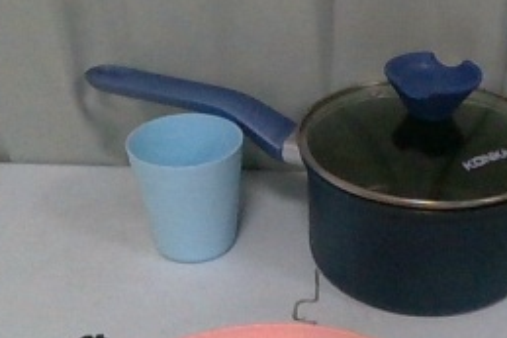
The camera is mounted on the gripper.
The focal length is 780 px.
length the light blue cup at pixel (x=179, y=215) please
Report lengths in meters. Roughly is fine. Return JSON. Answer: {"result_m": 0.10}
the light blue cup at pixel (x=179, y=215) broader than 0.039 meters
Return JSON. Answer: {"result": true}
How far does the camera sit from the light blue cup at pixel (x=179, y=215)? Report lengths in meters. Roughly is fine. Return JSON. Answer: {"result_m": 0.52}
